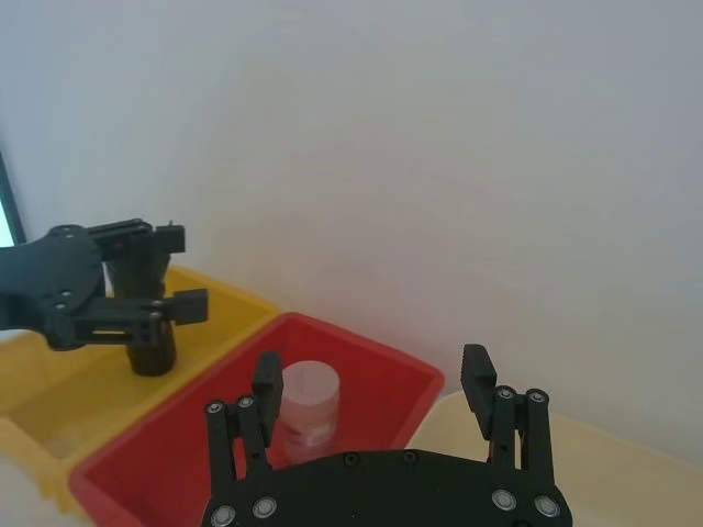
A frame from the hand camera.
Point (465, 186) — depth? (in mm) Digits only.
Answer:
332
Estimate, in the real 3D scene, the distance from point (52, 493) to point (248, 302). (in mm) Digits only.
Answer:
229
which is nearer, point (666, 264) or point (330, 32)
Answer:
point (666, 264)
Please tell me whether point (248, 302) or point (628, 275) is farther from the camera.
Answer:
point (248, 302)
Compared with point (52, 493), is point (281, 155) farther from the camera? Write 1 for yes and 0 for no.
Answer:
1
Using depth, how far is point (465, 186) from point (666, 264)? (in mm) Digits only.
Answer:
145
